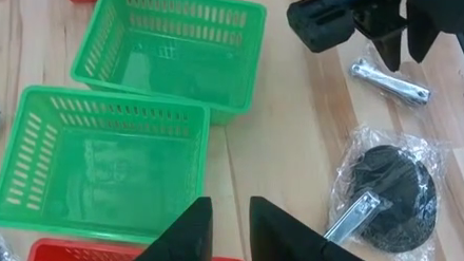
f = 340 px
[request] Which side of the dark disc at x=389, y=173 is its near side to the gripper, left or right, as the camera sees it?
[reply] left
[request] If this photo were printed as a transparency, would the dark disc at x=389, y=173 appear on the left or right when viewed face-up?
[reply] right
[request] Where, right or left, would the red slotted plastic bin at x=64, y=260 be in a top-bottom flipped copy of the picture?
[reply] left
